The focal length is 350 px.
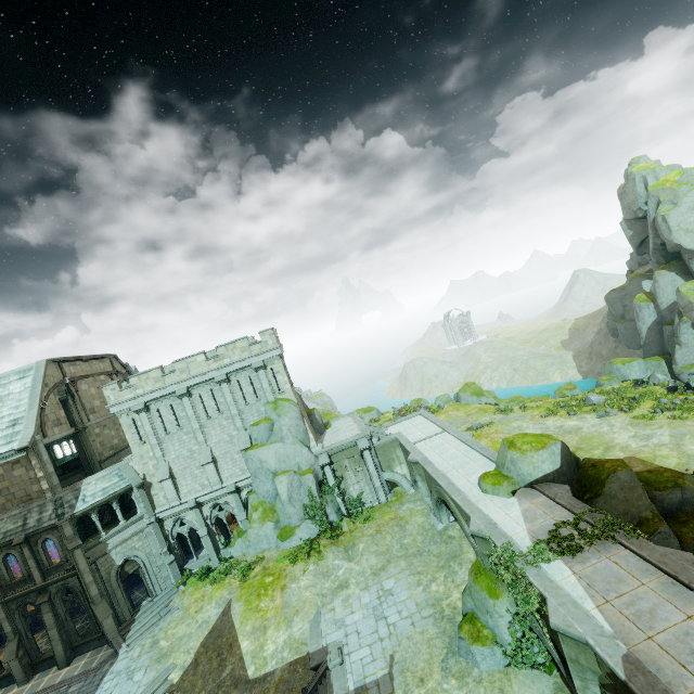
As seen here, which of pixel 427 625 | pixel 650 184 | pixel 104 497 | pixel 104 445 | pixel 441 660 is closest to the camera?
pixel 441 660

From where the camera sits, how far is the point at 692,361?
105ft

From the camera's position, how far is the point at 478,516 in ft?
52.6

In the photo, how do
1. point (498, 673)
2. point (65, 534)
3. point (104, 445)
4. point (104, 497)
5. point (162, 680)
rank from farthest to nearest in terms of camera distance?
1. point (104, 445)
2. point (104, 497)
3. point (65, 534)
4. point (162, 680)
5. point (498, 673)

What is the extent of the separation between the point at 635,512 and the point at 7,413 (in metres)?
39.2

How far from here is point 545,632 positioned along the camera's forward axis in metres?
12.1

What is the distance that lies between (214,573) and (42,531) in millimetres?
11957

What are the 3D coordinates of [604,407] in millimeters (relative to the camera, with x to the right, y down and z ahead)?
(24028, 5615, 32375)

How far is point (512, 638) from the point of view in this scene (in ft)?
45.3

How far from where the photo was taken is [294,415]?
1107 inches

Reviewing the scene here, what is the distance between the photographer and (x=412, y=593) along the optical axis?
63.8ft

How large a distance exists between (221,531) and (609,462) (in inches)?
1179

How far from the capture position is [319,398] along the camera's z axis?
7712cm

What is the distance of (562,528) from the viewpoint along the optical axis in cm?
1398

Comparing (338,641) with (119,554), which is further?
(119,554)

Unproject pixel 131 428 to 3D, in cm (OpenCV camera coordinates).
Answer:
(-1709, 650, 2755)

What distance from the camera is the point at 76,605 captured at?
28.8 metres

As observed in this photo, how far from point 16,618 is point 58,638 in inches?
122

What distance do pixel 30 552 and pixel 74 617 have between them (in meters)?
8.57

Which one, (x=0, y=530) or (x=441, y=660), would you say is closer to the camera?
(x=441, y=660)

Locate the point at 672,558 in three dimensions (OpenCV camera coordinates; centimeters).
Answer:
(1029, 669, 1095)

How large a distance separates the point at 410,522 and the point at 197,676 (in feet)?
50.7

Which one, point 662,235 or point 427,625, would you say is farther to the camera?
point 662,235
